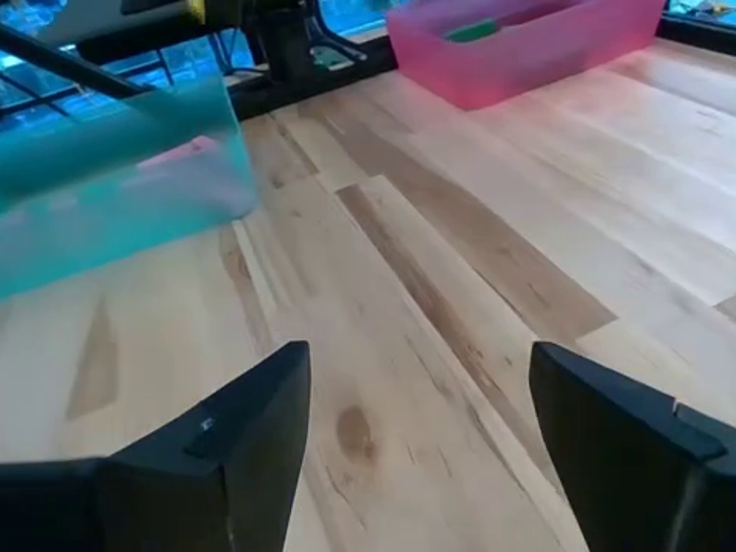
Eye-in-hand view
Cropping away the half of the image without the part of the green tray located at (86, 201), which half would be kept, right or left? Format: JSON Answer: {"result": "left"}
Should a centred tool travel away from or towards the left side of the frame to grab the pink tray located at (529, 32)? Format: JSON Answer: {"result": "away from"}
